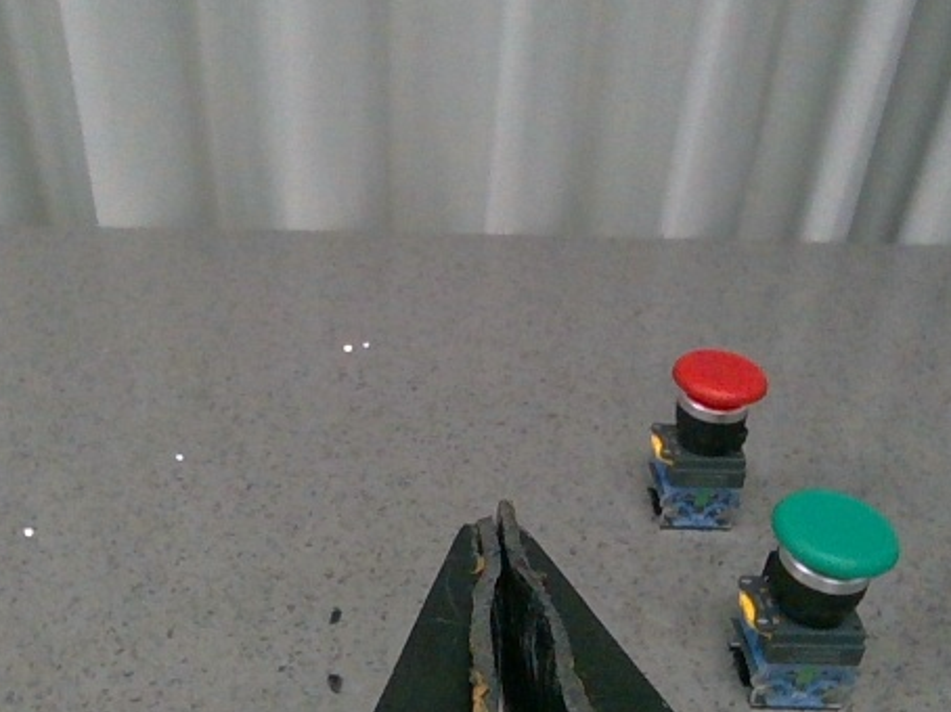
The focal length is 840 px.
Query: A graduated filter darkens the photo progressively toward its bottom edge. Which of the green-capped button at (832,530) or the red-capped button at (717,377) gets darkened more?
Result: the green-capped button
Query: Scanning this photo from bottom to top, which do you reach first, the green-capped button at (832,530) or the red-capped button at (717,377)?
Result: the green-capped button
